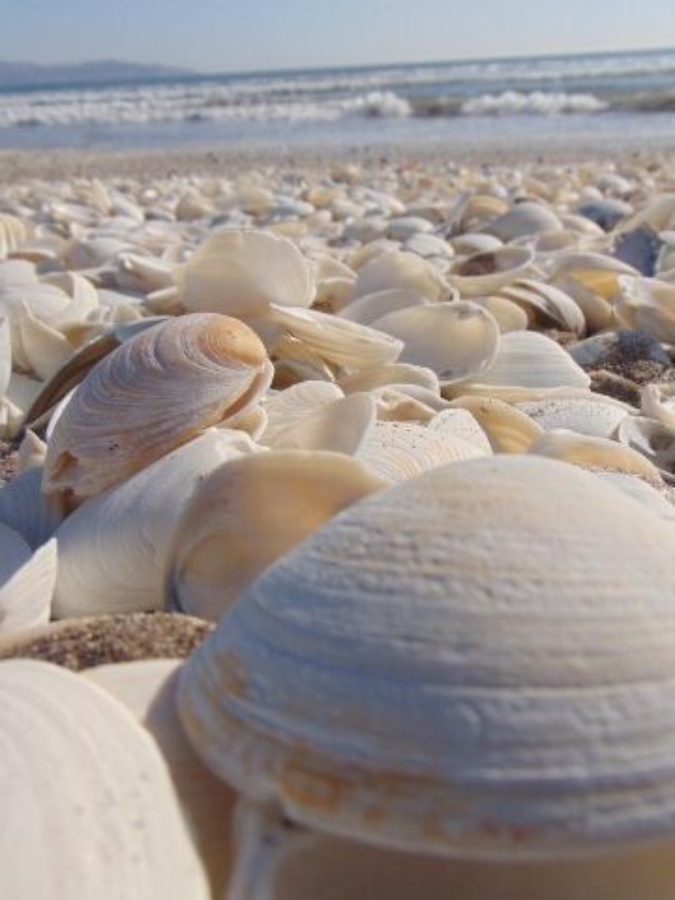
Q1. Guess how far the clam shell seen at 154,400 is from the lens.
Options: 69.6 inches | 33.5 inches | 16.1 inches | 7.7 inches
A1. 16.1 inches

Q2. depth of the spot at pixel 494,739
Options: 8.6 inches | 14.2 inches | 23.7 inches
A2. 14.2 inches

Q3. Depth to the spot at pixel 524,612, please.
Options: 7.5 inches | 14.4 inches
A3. 14.4 inches

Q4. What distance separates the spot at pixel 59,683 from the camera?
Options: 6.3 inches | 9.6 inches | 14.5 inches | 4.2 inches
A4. 14.5 inches

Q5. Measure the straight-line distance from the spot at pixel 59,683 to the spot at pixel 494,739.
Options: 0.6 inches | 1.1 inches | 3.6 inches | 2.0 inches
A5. 3.6 inches

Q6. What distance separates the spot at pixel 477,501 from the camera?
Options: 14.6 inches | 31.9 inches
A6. 14.6 inches

